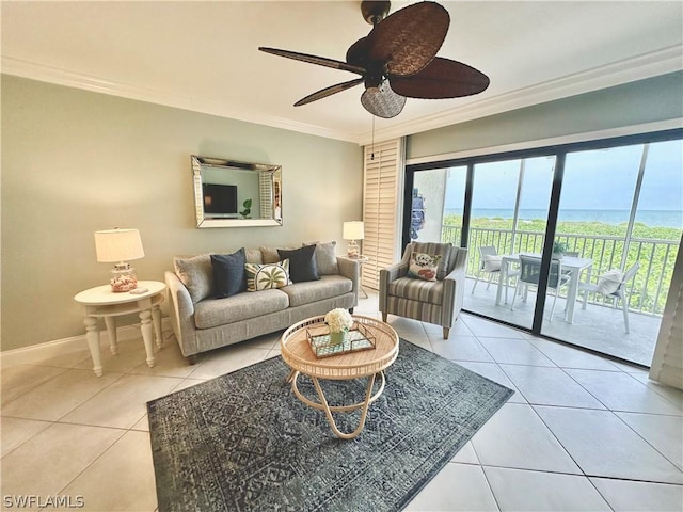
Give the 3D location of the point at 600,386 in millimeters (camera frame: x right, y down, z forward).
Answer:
(1995, 1008, 2057)

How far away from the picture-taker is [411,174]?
13.1 feet

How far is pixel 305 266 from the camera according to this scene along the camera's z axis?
3.15m

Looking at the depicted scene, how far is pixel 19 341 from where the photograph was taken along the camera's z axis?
90.2 inches

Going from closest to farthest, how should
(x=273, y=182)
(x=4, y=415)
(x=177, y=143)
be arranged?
(x=4, y=415), (x=177, y=143), (x=273, y=182)

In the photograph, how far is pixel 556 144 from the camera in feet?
8.46

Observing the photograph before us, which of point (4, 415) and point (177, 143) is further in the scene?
point (177, 143)

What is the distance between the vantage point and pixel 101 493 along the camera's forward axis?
1.26 meters

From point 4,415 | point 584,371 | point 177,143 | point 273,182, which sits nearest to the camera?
point 4,415

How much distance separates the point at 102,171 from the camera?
8.04ft

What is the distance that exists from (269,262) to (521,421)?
267 centimetres

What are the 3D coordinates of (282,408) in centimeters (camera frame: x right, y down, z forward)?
(-40, 103, 181)

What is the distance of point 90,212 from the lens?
2.43m

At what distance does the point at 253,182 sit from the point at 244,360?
2.07 m

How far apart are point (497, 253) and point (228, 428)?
392 centimetres

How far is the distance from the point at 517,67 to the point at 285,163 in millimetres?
2592

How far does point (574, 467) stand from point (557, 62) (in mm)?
2705

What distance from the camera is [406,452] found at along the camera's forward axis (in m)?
1.48

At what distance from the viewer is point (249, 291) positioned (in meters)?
2.76

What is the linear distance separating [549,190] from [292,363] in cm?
297

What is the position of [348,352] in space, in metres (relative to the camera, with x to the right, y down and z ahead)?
(0.04, 0.61, 1.69)

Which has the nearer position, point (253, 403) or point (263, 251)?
point (253, 403)
